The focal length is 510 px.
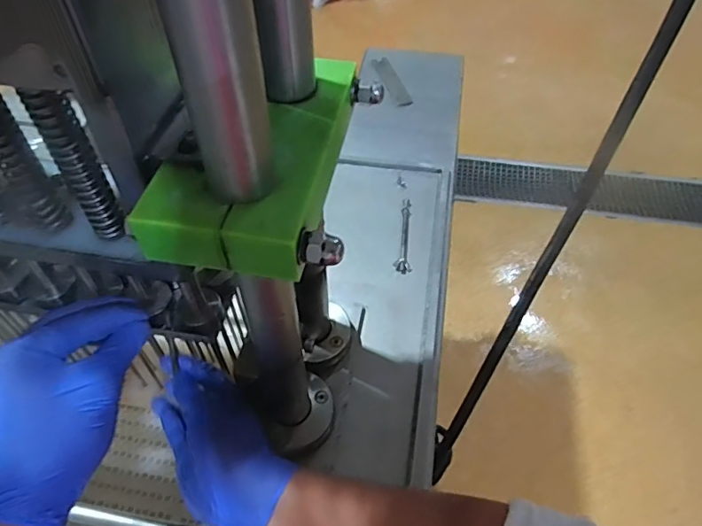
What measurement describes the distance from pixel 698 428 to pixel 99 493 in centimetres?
158.8

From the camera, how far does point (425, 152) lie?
77.5 cm

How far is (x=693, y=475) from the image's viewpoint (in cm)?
139.5

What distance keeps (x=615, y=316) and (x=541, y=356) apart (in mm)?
310

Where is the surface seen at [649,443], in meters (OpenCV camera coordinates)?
(0.853, 0.516, 1.455)

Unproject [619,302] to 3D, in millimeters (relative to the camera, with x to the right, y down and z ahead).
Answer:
(923, 136, 1750)

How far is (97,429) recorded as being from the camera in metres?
0.31

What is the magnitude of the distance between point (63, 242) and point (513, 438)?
4.547ft

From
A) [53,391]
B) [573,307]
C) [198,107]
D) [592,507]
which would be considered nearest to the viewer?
[198,107]

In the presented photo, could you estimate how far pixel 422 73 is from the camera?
902 mm

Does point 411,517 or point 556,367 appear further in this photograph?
point 556,367

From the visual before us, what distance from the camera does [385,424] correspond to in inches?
19.45

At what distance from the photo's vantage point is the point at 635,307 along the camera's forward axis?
174.5 cm

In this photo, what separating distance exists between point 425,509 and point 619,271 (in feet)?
5.60

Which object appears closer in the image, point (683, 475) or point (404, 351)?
point (404, 351)

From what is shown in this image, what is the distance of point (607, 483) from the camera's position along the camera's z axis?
1402 millimetres

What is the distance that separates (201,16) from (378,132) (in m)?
0.63

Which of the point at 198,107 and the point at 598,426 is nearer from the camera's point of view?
the point at 198,107

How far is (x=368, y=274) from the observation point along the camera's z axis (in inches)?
24.38

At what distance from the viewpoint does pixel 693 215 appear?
2.23m

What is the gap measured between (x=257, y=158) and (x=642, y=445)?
159.6 centimetres

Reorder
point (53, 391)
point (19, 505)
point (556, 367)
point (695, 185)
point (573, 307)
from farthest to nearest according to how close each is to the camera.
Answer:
point (695, 185) → point (573, 307) → point (556, 367) → point (53, 391) → point (19, 505)

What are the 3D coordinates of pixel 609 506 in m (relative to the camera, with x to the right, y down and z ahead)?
(0.694, 0.656, 1.367)
